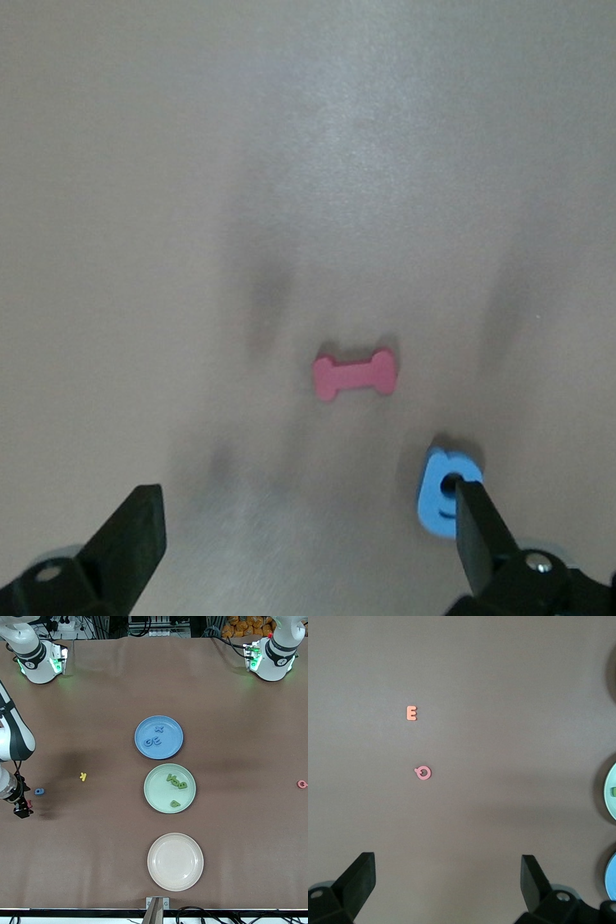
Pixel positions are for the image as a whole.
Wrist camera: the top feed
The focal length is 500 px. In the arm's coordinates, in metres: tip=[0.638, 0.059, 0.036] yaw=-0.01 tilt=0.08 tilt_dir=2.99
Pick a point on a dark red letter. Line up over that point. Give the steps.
Dark red letter: at (354, 375)
Spot straight below the gripper: (325, 442)
Offset right in the picture ~ 0.014 m
Offset up in the picture ~ 0.031 m
Picture right, in the arm's axes = (cos(yaw), sin(yaw)) = (cos(-0.01), sin(-0.01)) = (1.000, -0.010)
Picture up, in the arm's axes = (-sin(yaw), cos(yaw)) = (0.010, 1.000)
Move = offset right * picture right + offset up * picture up = 0.014 * (1.000, -0.010) + 0.031 * (0.010, 1.000) = (0.014, 0.031) m
Goal = tip + move = (0.638, 0.059) + (0.014, 0.031) = (0.652, 0.090) m
Length of the move = sqrt(0.014**2 + 0.031**2) = 0.034 m
Already lined up (within 0.02 m)? 0.034 >= 0.02, so no
